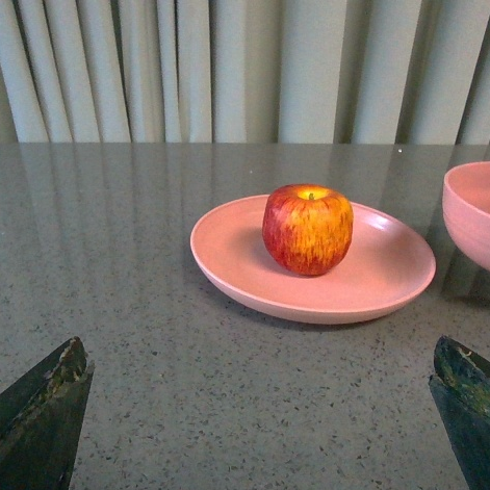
object width the apple seen at (309, 217): 6.8 cm
estimated 3D distance, the shallow pink plate seen at (387, 267) to the apple seen at (309, 217): 9.0 cm
